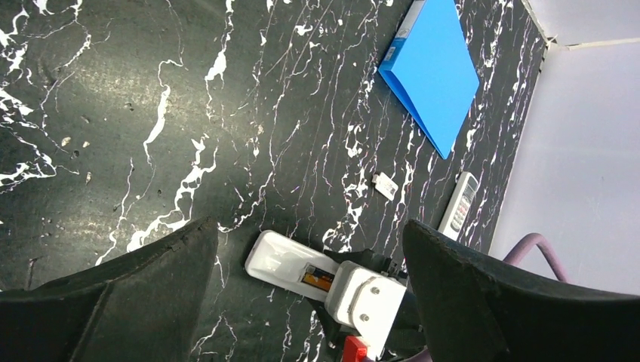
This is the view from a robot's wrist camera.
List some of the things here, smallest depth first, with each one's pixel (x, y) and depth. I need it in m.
1. small white plastic part: [365, 300]; 0.223 m
2. white plastic device: [367, 301]; 0.223 m
3. small white plastic part: [276, 259]; 0.338 m
4. blue binder: [428, 65]; 0.446 m
5. small white plastic part: [383, 184]; 0.449 m
6. white remote control: [466, 189]; 0.587 m

